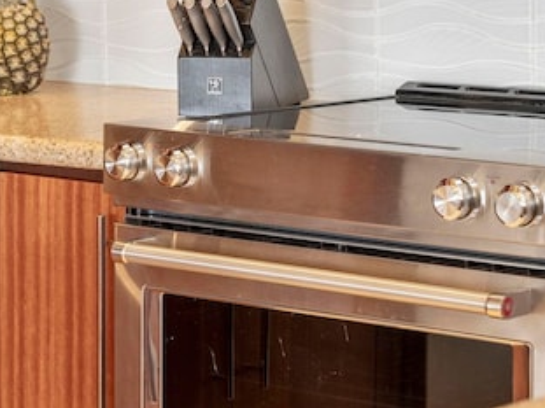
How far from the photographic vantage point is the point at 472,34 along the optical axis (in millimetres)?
2974

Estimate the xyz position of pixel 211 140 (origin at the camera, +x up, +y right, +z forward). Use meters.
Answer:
(0.08, -0.08, 2.50)

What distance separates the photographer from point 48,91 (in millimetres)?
3346

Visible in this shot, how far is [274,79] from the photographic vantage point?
284 centimetres

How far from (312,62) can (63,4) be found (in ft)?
1.90

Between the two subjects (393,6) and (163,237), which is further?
(393,6)

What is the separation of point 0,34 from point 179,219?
2.55 ft

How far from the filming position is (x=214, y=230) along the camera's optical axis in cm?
256

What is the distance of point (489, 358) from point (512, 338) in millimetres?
55

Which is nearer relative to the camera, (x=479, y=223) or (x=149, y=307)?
(x=479, y=223)

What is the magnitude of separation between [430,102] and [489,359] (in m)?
0.77

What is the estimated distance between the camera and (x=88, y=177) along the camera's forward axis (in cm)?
270

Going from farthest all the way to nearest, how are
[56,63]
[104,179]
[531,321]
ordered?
[56,63] > [104,179] > [531,321]

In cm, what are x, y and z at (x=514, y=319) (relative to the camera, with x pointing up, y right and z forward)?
(-14, 29, 223)

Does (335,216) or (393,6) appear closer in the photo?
(335,216)

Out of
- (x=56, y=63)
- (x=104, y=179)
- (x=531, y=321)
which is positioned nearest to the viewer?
(x=531, y=321)

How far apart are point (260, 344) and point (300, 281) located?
0.53 feet

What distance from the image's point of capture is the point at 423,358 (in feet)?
7.67

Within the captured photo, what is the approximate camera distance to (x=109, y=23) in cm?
346

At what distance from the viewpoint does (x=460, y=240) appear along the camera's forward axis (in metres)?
2.26

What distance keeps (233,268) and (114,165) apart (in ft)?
0.80

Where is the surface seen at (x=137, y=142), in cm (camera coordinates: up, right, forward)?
(8, -18, 258)

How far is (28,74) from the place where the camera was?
3262 millimetres
